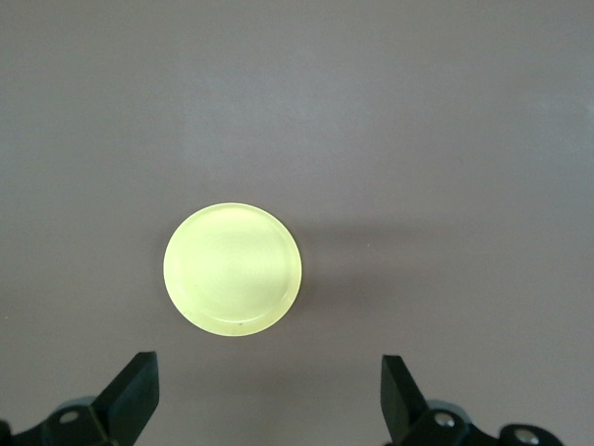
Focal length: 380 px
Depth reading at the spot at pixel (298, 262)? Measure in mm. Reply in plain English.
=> Around 520 mm.
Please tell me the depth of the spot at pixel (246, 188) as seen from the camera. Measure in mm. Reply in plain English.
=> The depth is 515 mm.
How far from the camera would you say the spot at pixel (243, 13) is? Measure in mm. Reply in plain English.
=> The depth is 482 mm.
